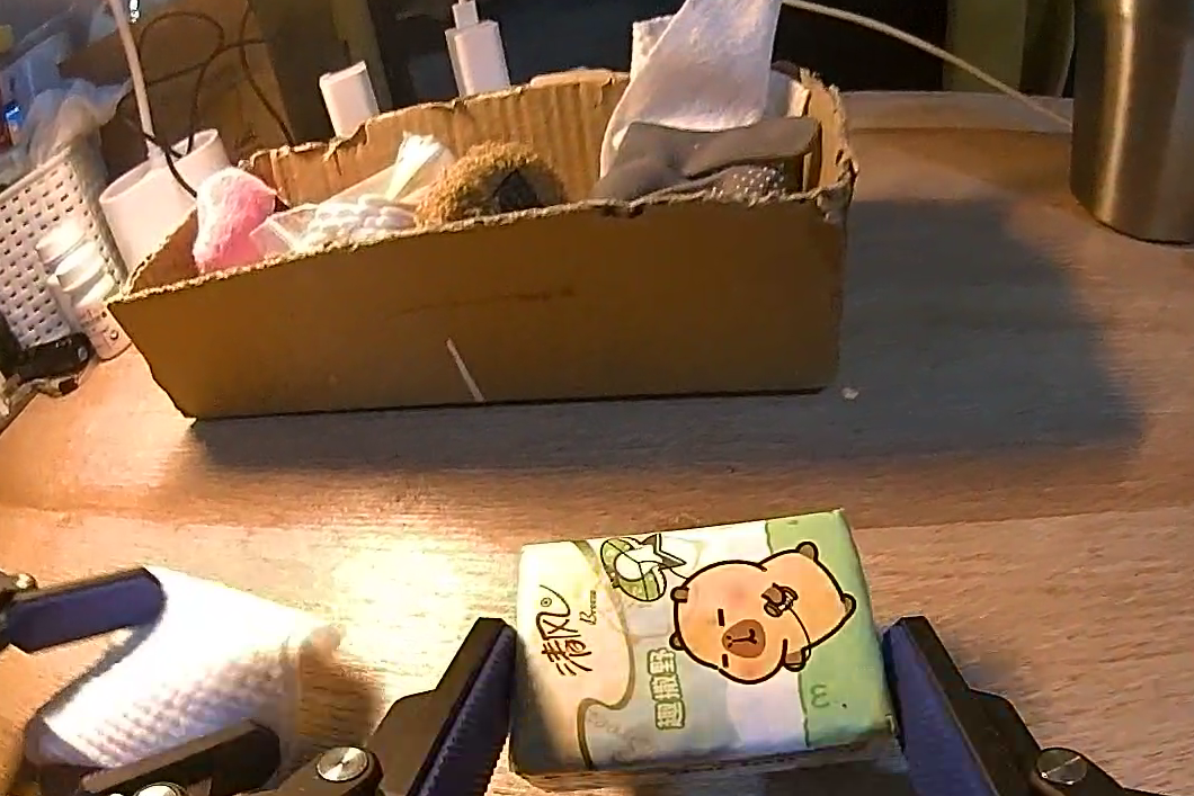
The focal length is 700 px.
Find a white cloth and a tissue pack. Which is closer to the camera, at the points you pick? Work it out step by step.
White cloth: at (700, 71), depth ≈ 23.5 cm
Tissue pack: at (694, 645), depth ≈ 11.2 cm
Compare the depths: 11.2 < 23.5
Answer: tissue pack
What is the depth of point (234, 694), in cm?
13.1
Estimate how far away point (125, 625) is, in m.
0.15
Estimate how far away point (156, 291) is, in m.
0.17
